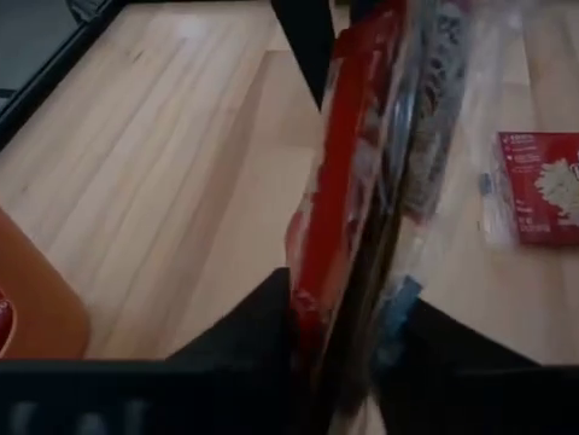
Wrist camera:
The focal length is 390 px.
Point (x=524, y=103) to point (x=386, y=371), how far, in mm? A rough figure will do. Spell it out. Three hundred sixty-four millimetres.
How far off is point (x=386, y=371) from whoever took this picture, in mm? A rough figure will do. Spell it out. Eighty millimetres.
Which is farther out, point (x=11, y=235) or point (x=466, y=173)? Point (x=466, y=173).
